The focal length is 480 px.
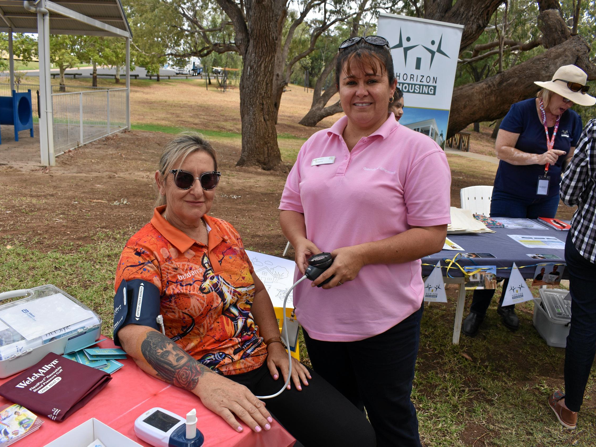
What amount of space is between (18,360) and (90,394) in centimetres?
31

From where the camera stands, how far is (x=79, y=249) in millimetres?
5470

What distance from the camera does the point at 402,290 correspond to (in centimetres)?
202

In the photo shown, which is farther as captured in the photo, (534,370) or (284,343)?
(534,370)

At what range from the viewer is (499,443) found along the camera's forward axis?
296 centimetres

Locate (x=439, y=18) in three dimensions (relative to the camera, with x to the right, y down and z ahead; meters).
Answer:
(2.54, -3.68, 8.65)

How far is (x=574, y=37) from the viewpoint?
289 inches

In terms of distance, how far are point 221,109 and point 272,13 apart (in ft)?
61.4

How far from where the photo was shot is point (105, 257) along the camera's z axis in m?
5.26

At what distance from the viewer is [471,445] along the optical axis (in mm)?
2934

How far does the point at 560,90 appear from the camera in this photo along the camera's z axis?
3.76m

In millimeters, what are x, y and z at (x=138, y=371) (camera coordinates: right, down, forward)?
(-603, 559, 1819)

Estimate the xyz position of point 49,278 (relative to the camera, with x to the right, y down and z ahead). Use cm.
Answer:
(-238, 52, 461)

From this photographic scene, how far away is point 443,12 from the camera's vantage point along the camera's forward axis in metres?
8.63

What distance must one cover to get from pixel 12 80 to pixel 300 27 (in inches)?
1156

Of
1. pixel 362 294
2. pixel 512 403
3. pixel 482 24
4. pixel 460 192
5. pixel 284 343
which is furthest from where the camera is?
pixel 482 24

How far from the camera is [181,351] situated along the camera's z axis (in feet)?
5.84

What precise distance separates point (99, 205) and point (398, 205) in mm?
6501

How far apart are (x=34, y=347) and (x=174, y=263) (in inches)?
22.8

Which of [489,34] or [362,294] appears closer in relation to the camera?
[362,294]

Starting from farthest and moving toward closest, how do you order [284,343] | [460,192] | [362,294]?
[460,192] > [284,343] > [362,294]

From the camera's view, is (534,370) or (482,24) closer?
(534,370)

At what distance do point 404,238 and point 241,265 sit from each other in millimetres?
791
